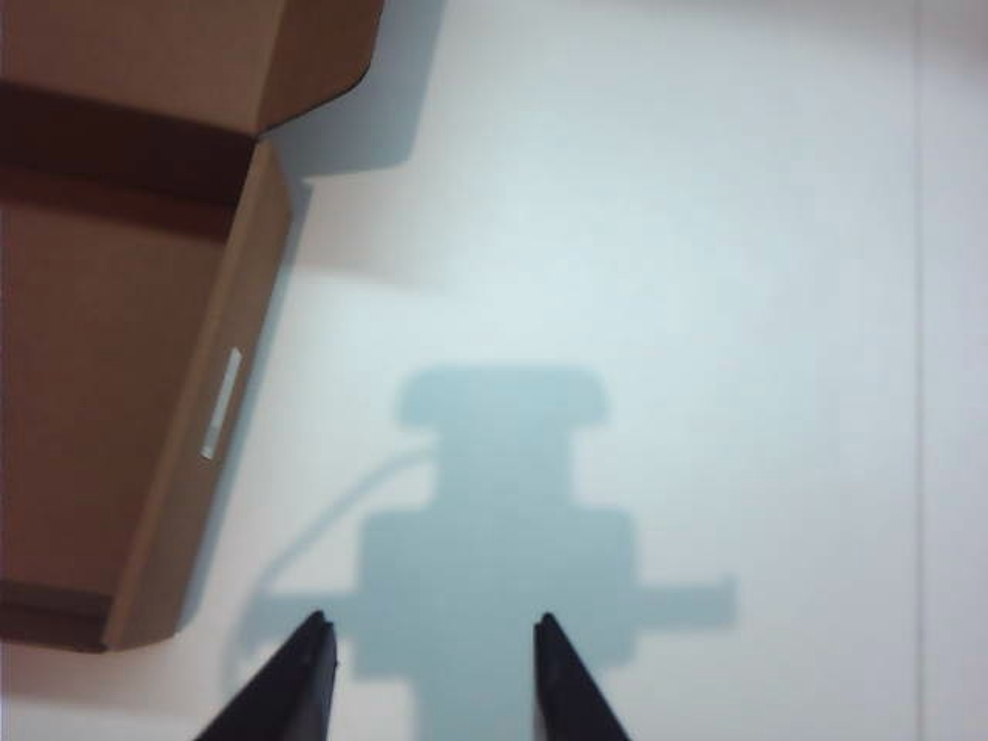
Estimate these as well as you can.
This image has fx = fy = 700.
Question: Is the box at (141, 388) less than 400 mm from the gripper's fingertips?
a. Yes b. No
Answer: a

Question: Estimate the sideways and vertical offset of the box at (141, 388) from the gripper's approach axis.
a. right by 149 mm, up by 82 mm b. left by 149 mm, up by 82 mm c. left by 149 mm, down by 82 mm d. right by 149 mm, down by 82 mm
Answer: c

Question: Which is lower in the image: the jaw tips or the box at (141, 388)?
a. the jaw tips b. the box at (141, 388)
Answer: a

